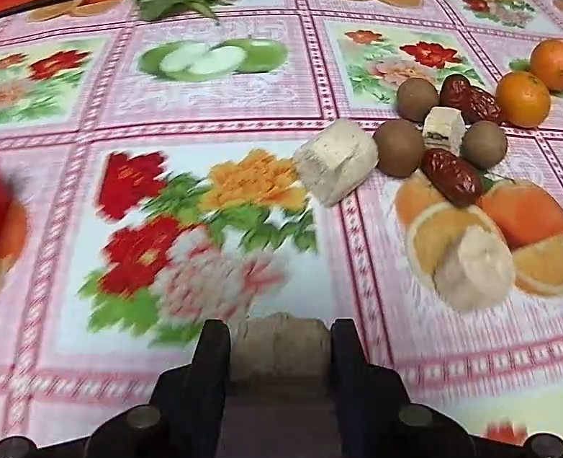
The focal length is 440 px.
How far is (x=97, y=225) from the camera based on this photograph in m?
0.17

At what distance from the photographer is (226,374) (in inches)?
4.13

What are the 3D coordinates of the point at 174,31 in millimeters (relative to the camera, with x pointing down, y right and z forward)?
(-129, -70, 265)

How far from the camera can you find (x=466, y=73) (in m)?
0.25

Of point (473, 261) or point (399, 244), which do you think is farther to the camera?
point (399, 244)

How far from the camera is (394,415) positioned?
0.268 feet

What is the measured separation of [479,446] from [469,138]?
5.90 inches

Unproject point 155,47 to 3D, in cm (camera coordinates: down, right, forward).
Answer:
(-11.2, -7.8, 25.2)

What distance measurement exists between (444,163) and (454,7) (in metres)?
0.22

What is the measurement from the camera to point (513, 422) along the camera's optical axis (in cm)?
12.6

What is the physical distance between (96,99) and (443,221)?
18.5 centimetres

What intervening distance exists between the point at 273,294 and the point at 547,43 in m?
0.24

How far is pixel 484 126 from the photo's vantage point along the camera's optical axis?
186mm

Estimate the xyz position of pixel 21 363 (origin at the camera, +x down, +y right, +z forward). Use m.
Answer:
(0.047, -0.090, 0.131)

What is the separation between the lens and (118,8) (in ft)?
0.96

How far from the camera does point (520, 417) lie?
126 mm

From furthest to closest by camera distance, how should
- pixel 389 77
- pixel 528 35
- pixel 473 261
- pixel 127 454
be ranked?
pixel 528 35 > pixel 389 77 > pixel 473 261 > pixel 127 454

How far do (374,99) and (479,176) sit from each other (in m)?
0.07

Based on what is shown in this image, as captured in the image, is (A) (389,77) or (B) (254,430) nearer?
(B) (254,430)

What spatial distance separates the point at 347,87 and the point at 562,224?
5.18 inches

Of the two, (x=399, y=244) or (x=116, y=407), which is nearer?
(x=116, y=407)

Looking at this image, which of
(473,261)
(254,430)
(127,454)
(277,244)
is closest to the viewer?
(127,454)

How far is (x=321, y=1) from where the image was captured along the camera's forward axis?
0.30 meters
